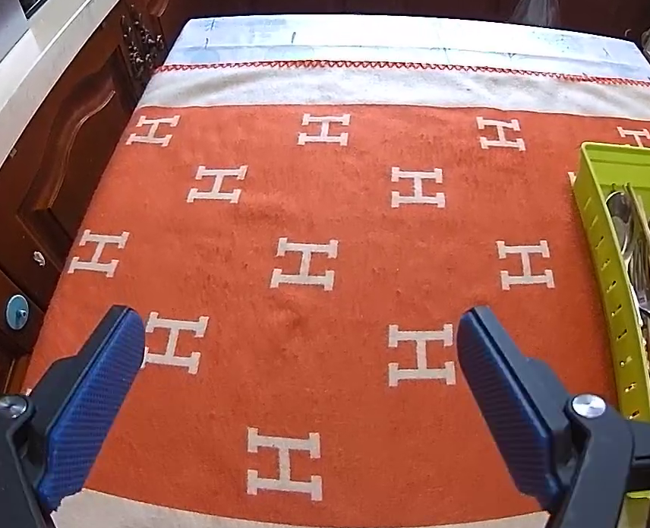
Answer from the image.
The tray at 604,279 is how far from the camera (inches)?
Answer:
Approx. 12.9 inches.
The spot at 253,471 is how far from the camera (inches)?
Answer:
Approx. 10.9 inches.
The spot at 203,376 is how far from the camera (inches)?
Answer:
Approx. 12.3 inches.
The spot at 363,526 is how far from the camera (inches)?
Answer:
Approx. 10.2 inches.
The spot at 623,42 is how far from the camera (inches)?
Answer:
Approx. 21.1 inches.
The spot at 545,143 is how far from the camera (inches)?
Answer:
Approx. 16.6 inches.
